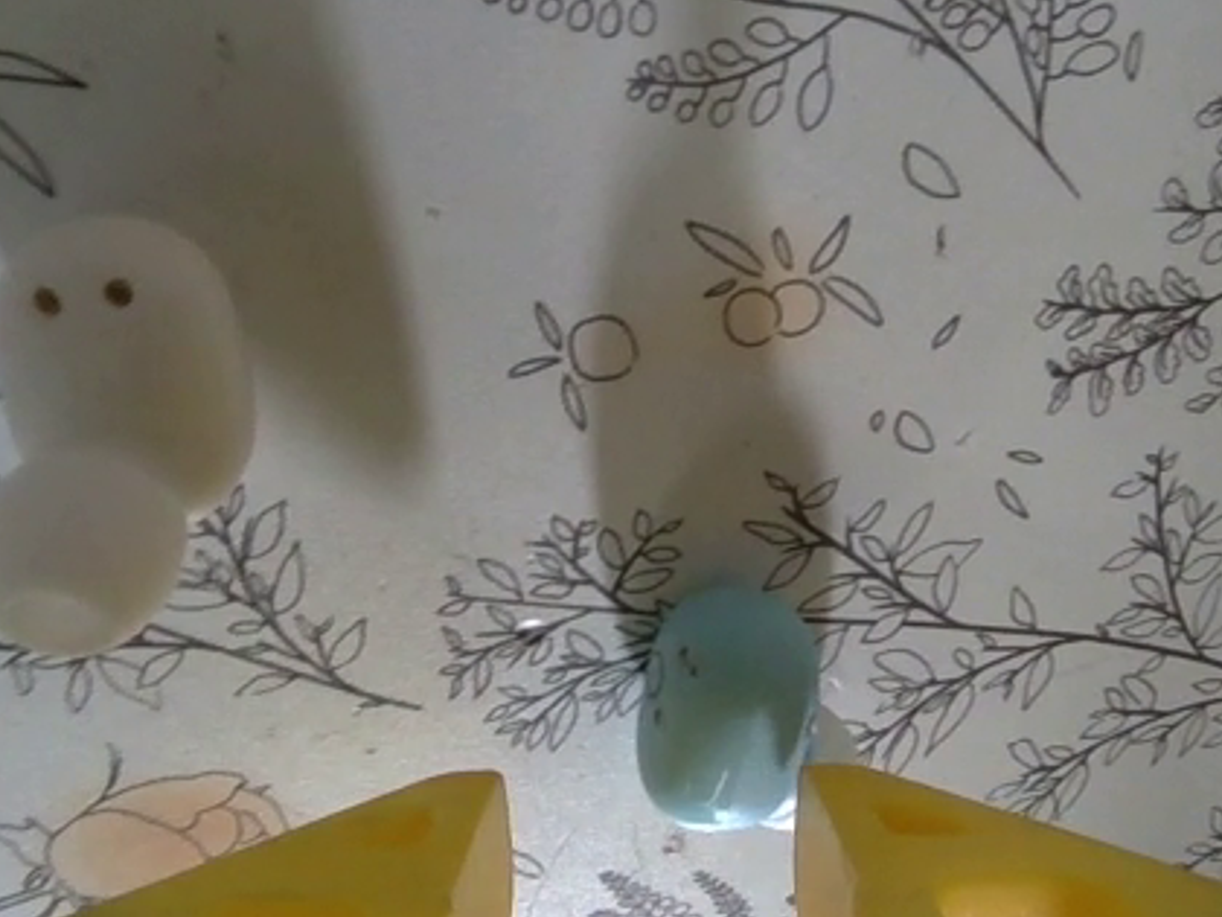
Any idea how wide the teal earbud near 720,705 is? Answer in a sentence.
The width across the teal earbud near 720,705 works out to 1.6 centimetres.
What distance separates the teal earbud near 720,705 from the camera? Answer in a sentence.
The camera is separated from the teal earbud near 720,705 by 9.7 centimetres.
